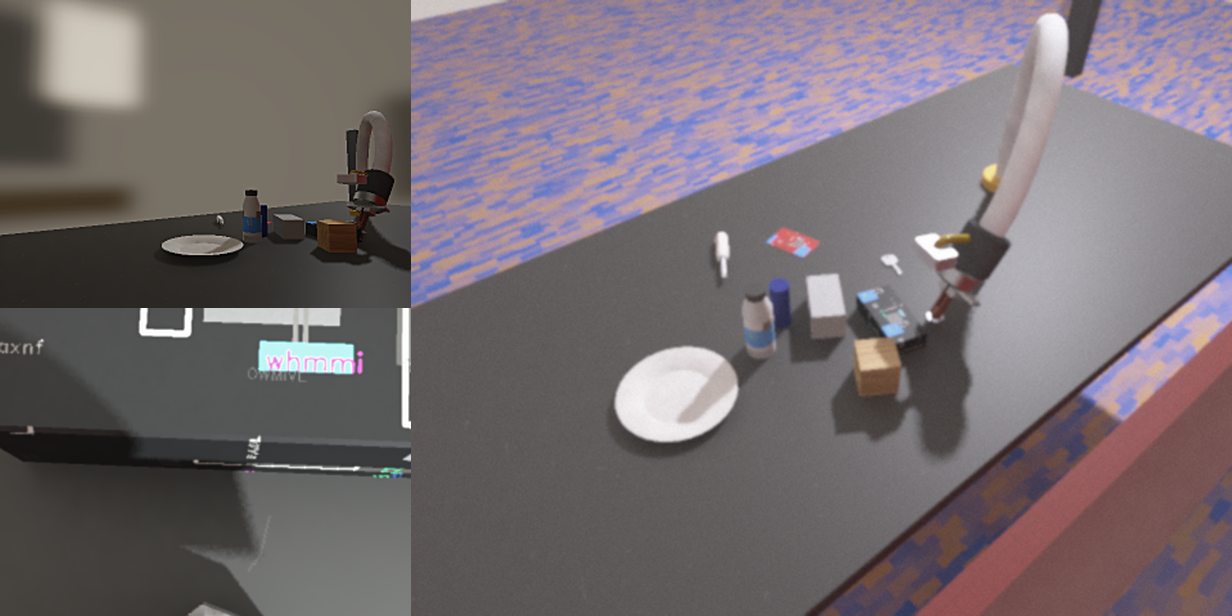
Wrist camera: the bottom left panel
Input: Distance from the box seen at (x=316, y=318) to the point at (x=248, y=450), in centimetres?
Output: That's roughly 2.4 cm.
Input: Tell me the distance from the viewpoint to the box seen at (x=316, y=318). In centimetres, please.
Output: About 10.6 cm.
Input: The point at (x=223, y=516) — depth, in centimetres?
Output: It's roughly 13.2 cm from the lens.
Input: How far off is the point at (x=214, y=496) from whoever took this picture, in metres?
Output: 0.133 m or so.
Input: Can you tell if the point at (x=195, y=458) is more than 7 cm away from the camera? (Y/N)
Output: Y
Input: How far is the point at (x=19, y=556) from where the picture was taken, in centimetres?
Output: It's roughly 13.2 cm from the lens.
